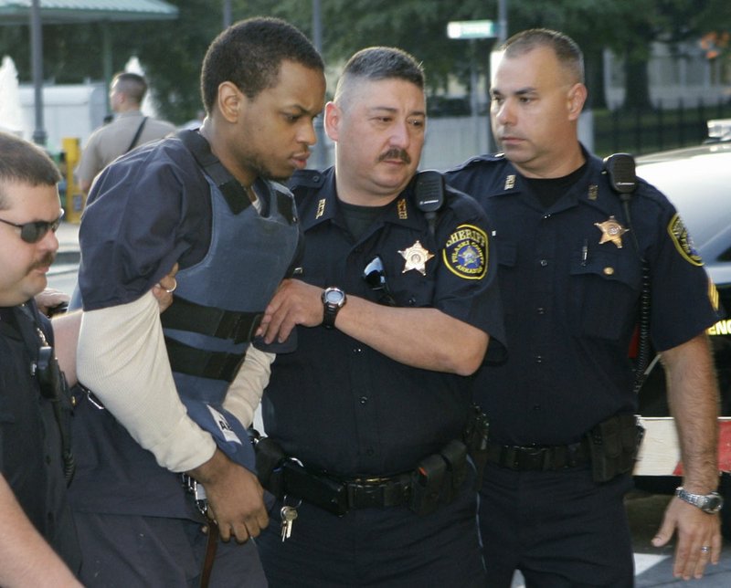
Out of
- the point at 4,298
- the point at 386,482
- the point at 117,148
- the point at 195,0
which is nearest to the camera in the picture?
the point at 4,298

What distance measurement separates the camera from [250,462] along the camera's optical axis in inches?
105

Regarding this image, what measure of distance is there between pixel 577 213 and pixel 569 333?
1.17 feet

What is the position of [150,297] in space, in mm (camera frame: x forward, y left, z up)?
(2434, 419, -6)

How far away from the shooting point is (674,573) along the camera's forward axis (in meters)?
3.51

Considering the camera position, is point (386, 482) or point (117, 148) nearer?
point (386, 482)

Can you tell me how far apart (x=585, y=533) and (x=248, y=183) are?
1458 millimetres

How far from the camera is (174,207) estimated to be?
2461mm

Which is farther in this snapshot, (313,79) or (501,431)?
(501,431)

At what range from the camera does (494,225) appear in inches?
144

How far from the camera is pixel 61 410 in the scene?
7.88 ft

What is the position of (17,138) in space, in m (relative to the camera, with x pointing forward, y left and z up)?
(2.36, 0.65, 0.29)

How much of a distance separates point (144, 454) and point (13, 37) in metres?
34.9

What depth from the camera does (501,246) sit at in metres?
3.61

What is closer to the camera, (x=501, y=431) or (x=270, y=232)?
(x=270, y=232)

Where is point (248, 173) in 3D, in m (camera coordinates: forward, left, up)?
(2.68, 0.25, 0.26)

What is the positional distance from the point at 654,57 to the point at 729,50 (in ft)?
7.13

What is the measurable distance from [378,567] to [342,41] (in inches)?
1039

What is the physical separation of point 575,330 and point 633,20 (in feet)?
90.0

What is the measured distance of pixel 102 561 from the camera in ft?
8.66

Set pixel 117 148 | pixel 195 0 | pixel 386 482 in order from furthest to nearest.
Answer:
pixel 195 0 > pixel 117 148 > pixel 386 482

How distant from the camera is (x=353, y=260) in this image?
3.27 meters

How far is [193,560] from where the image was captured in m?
2.70
